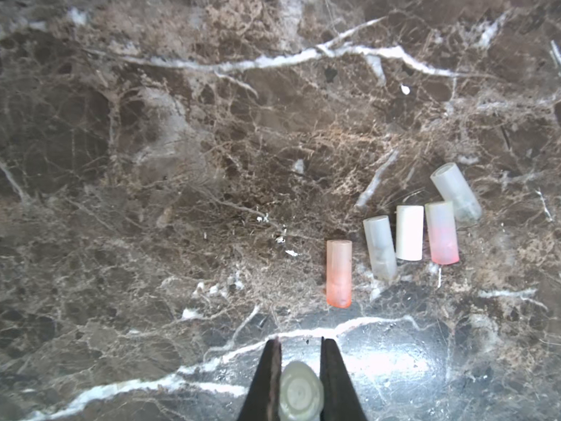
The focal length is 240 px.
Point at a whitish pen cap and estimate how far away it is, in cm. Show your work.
Position in the image: (299, 398)
Opposite edges: (280, 393), (323, 393)
Size in the image = 323 - 280 = 43 px
True size: about 1.2 cm
Distance from the camera = focal length * true size / size in the image = 240 * 1.2 / 43 = 6.7 cm
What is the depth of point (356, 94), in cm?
15.0
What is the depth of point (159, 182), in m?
0.138
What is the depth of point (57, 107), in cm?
12.9
